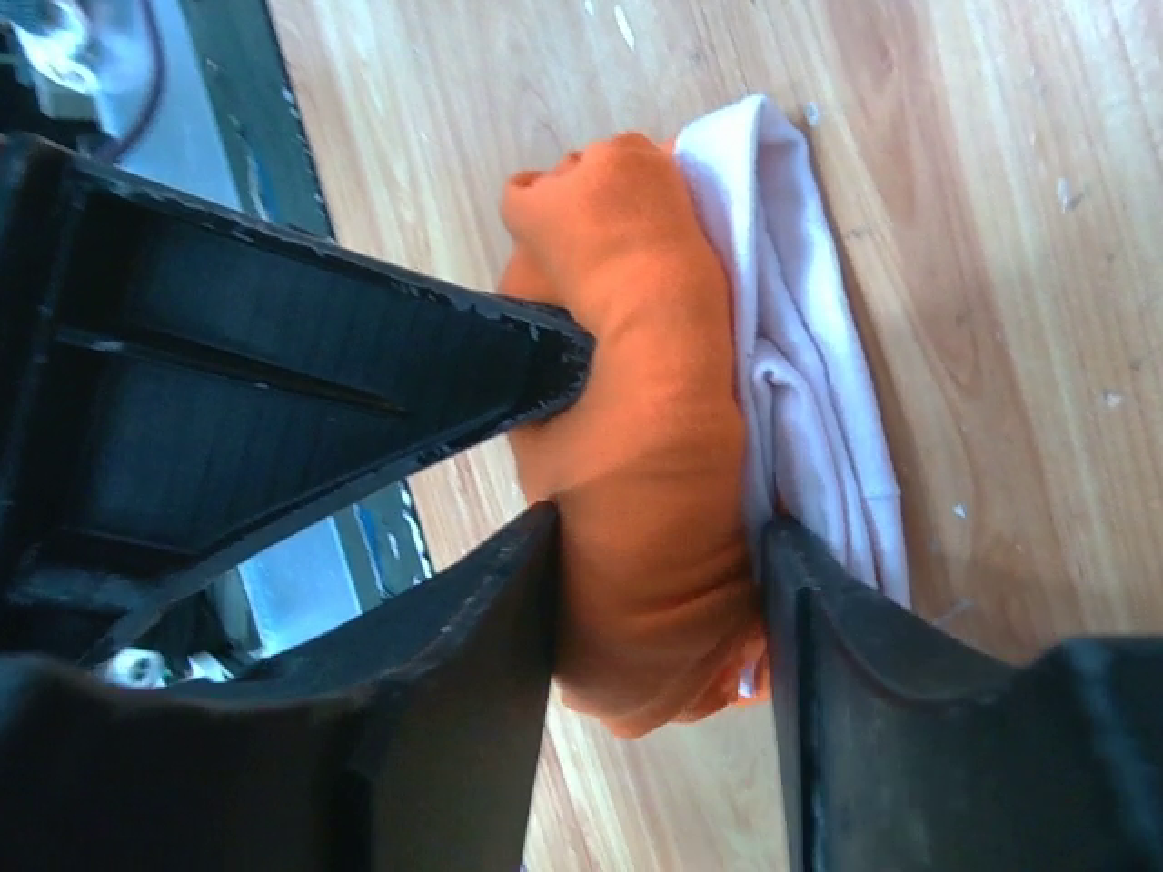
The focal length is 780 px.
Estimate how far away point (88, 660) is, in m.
0.118
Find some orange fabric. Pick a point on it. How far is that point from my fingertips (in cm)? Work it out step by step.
Where the fingertips would meet: pixel (662, 526), depth: about 14.9 cm
Orange fabric: pixel (635, 458), depth: about 12.9 cm
Forward = object depth - fingertip depth = 12.9 - 14.9 = -2.0 cm
Right of the fingertips: about -0.4 cm
Down from the fingertips: about -1.3 cm
Straight-line distance = sqrt(forward^2 + right^2 + down^2) = sqrt((-2.0)^2 + (-0.4)^2 + (-1.3)^2) = 2.4 cm
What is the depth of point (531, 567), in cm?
12.4
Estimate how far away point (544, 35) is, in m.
0.180
